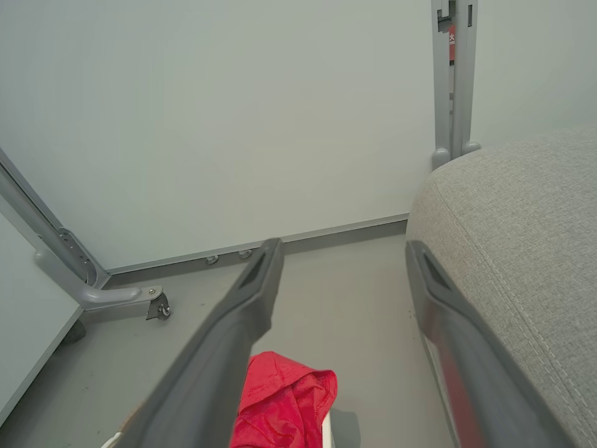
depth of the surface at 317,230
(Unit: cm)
Around 84.9 cm.
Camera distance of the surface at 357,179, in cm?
It's roughly 75.6 cm from the lens.
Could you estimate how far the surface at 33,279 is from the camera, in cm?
That's 76.1 cm.
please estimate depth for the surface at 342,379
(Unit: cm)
56.5 cm from the camera.
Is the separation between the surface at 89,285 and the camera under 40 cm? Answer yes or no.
no
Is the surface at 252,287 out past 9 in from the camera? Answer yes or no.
no
